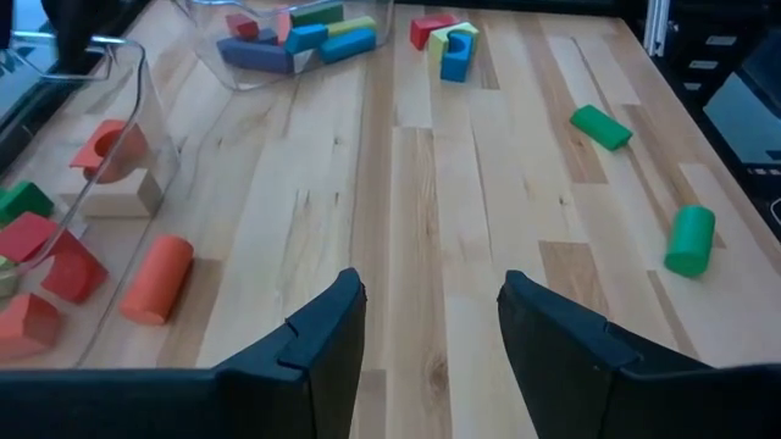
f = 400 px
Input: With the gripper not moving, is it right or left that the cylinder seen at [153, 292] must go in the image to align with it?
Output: right
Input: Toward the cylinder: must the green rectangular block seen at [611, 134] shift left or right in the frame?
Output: left
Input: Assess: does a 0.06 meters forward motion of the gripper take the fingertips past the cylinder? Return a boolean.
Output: false
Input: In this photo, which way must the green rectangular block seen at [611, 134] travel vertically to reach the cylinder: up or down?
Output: down
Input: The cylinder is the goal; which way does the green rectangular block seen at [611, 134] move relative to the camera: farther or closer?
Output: closer
